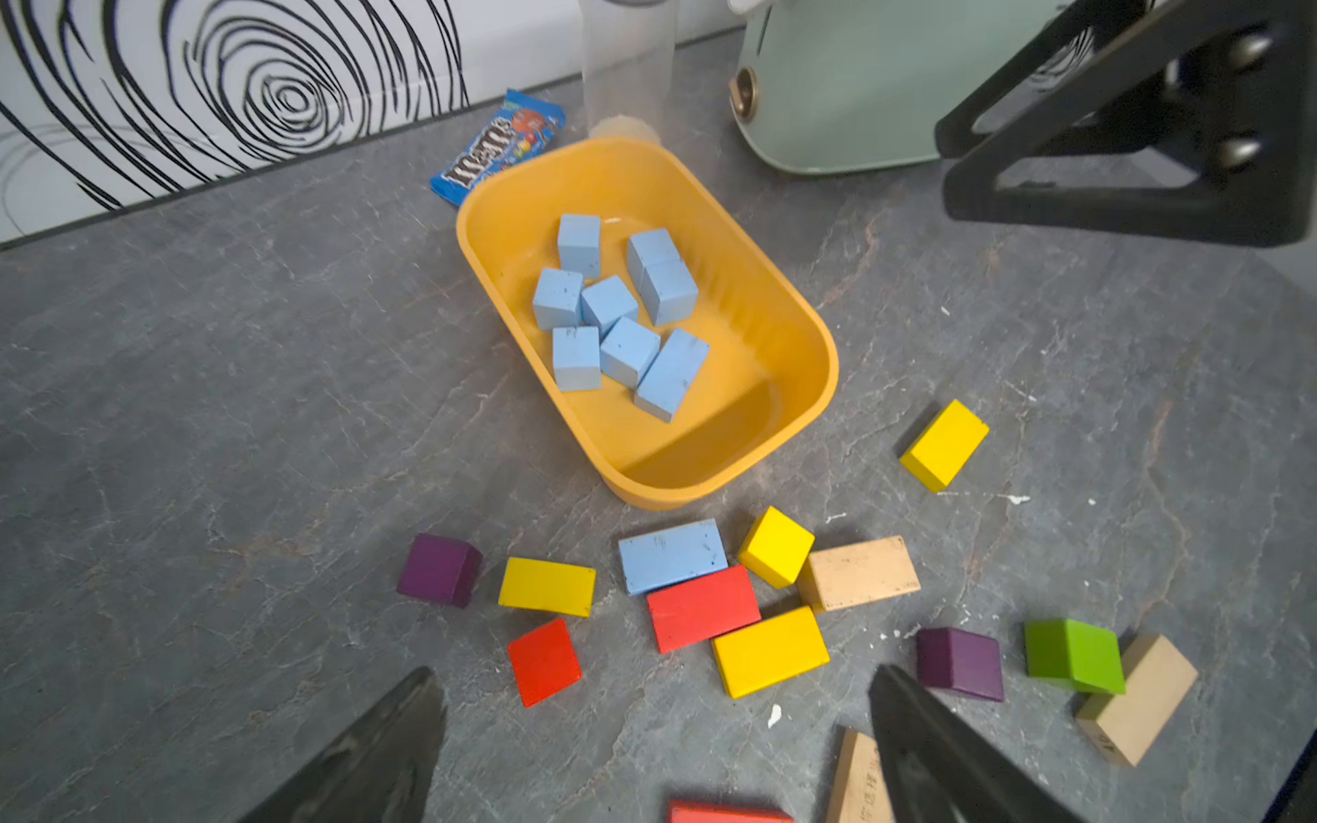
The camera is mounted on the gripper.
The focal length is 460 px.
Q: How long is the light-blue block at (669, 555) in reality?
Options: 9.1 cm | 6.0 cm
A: 6.0 cm
